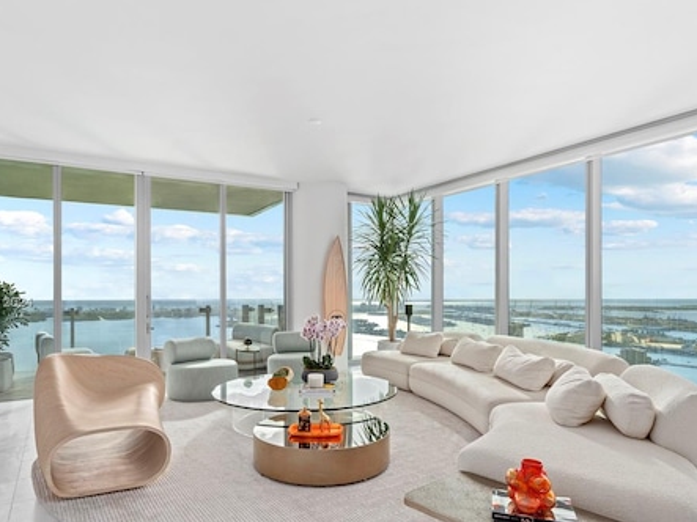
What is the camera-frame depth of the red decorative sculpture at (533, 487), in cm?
197.8
